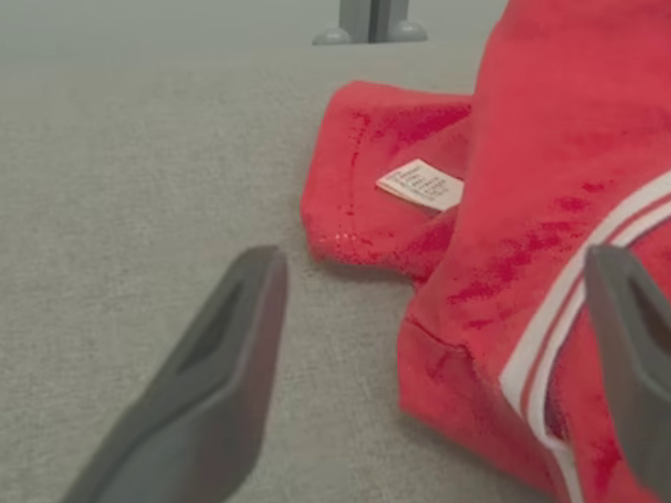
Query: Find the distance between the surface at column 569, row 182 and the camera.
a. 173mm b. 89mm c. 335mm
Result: a.
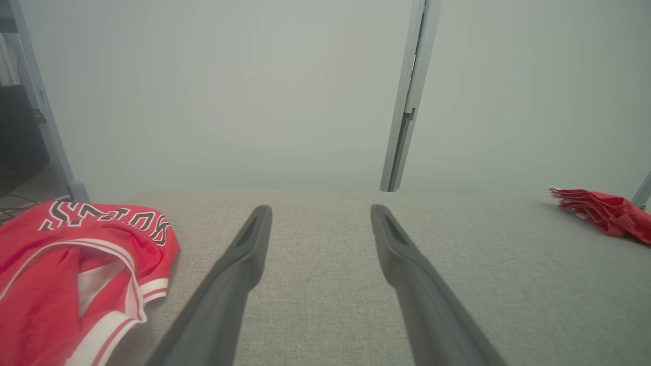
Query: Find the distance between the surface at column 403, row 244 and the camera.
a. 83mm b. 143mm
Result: a.
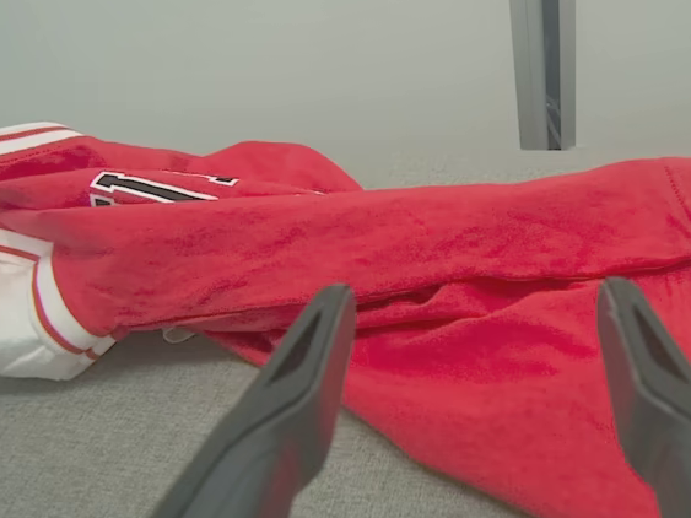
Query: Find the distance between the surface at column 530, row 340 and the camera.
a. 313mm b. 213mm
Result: b.
